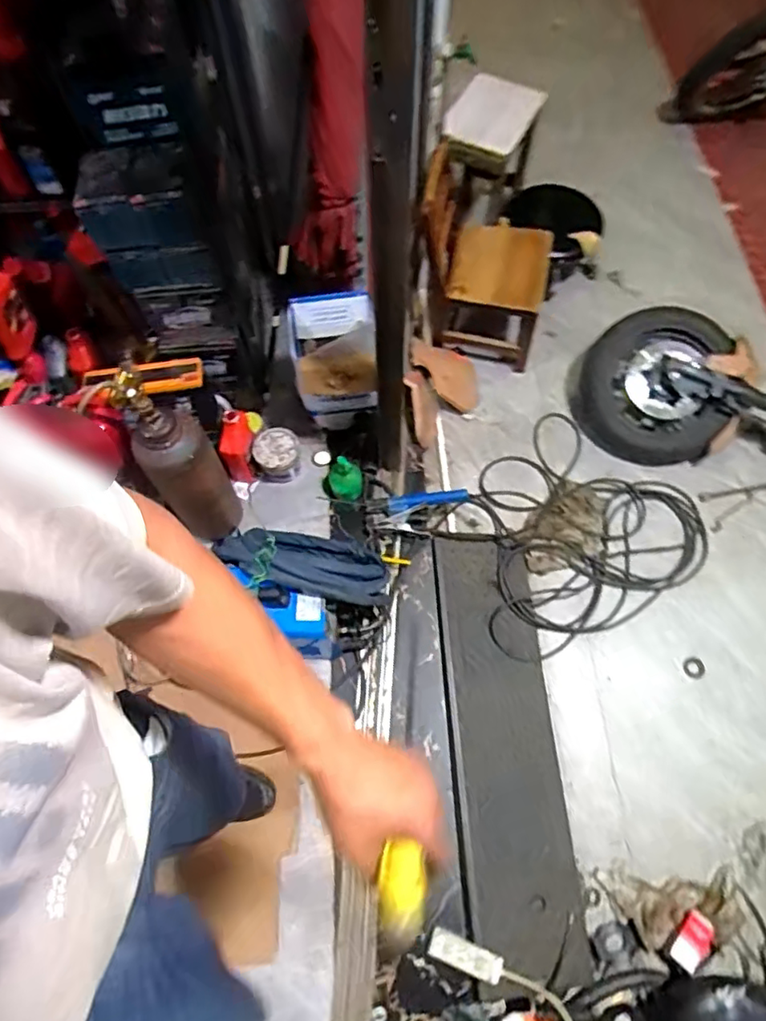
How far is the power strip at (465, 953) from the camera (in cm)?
116.1
